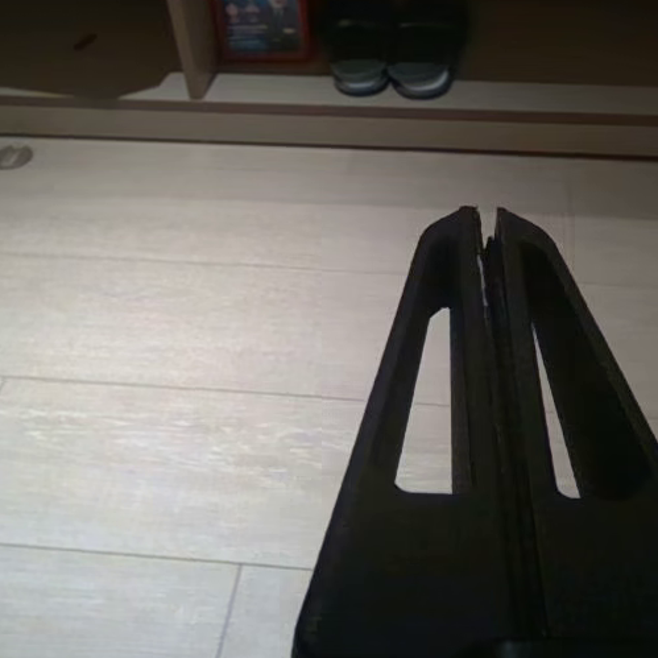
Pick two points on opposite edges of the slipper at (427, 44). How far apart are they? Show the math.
Actual size ≈ 9.7 cm
Edge pixels: (396, 37), (460, 52)
Apparent size = √((460 - 396)² + (52 - 37)²) = 66 px
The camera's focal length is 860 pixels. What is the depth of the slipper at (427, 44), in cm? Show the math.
Distance from the camera = focal length × actual size / apparent size = 860 × 9.7 / 66 = 126.4 cm
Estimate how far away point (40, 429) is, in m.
0.91
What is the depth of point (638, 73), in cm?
124.0
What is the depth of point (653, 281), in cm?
104.8
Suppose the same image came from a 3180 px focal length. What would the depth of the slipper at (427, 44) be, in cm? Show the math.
Distance from the camera = focal length × actual size / apparent size = 3180 × 9.7 / 66 = 467.4 cm
